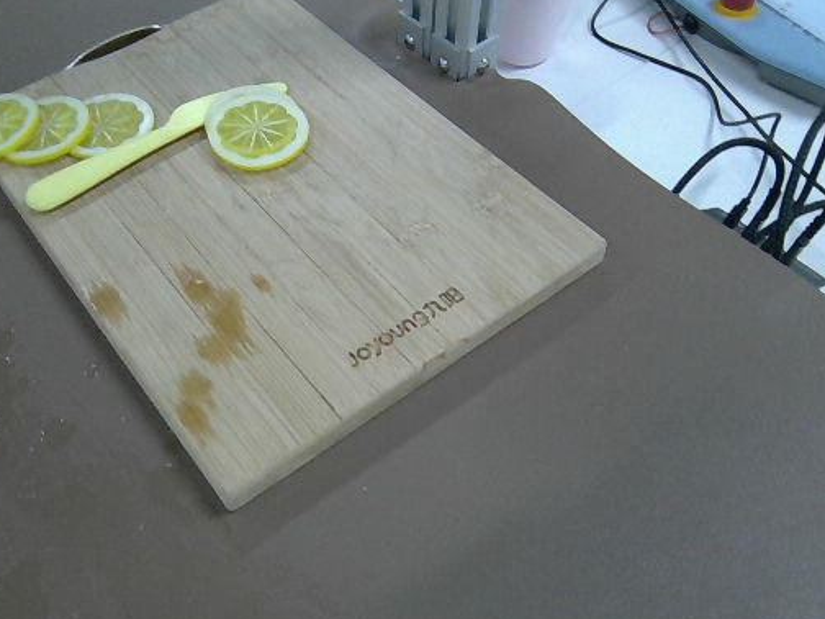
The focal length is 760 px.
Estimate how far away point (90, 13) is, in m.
0.566
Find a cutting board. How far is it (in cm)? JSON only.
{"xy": [274, 305], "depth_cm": 38.5}
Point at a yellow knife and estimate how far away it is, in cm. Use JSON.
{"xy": [82, 176], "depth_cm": 43.3}
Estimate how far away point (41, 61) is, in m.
0.537
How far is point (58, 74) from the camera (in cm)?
49.9
